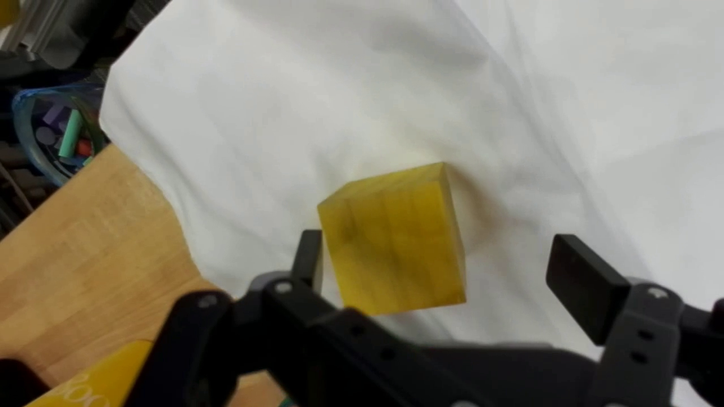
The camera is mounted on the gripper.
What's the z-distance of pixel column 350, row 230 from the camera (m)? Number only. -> 0.166
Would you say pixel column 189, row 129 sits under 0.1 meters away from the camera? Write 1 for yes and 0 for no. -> 0
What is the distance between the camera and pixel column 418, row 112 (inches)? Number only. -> 7.6
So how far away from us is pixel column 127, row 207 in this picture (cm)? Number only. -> 26.9
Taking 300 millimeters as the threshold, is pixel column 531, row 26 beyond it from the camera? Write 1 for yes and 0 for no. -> 0
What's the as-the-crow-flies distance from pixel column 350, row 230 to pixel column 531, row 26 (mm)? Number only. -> 114
